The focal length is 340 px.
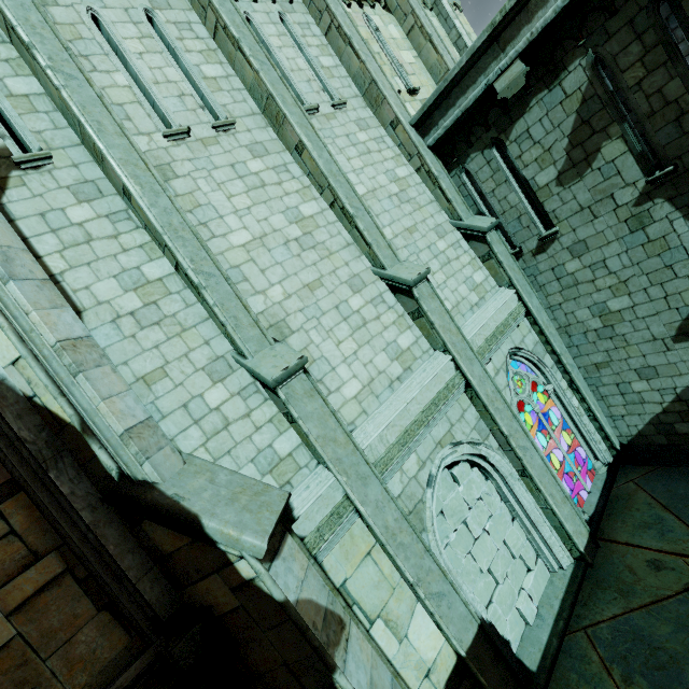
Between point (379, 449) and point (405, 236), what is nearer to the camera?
point (379, 449)

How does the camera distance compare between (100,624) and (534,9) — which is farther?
(534,9)

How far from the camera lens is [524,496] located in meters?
7.31

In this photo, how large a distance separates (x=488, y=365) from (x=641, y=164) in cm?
466

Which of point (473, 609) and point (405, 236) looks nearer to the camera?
point (473, 609)

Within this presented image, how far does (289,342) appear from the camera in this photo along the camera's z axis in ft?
18.9

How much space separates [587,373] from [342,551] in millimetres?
7712

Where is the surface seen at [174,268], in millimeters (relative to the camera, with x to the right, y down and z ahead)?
(-2597, -1163, 5277)

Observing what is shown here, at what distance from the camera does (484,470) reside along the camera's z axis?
7293mm

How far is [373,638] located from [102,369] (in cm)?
521

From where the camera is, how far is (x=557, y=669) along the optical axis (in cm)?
614

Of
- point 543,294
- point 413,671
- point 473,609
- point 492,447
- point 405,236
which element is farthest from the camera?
point 543,294

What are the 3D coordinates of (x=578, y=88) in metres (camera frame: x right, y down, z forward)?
(4.42, -4.82, 6.50)

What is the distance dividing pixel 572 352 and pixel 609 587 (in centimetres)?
509

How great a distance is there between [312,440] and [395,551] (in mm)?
2118

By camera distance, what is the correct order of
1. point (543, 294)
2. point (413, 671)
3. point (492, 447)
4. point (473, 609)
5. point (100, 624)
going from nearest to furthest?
point (100, 624) → point (413, 671) → point (473, 609) → point (492, 447) → point (543, 294)

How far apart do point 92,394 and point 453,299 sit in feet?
22.8

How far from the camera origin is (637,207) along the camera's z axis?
6777 millimetres

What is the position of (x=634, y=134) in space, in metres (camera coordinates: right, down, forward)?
(5.35, -3.88, 6.35)

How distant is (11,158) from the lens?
4750 millimetres

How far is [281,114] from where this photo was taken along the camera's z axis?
6.76m

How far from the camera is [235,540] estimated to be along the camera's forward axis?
364cm

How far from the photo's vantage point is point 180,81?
6.36 meters
